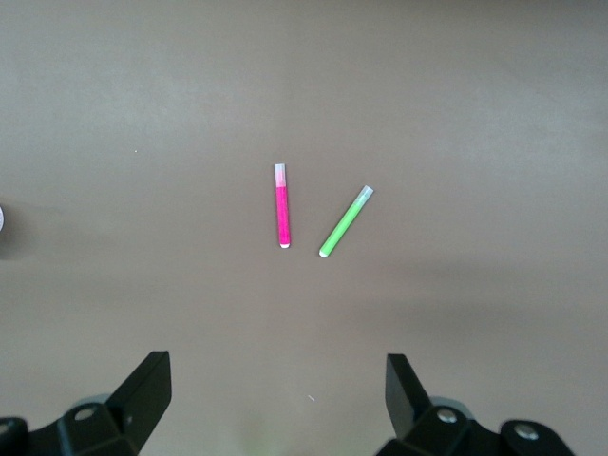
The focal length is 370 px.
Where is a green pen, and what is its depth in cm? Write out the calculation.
Position in the image: (345, 221)
Edge pixels: (321, 256), (370, 187)
Apparent size = sqrt((370 - 321)**2 + (256 - 187)**2) = 85 px
Actual size ~ 13.4 cm
Depth = focal length * actual size / apparent size = 370 * 13.4 / 85 = 58.3 cm
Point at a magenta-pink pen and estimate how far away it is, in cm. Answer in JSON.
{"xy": [282, 205], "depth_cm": 57.9}
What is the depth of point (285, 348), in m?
0.631
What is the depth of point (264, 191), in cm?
58.4
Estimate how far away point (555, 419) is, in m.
0.655
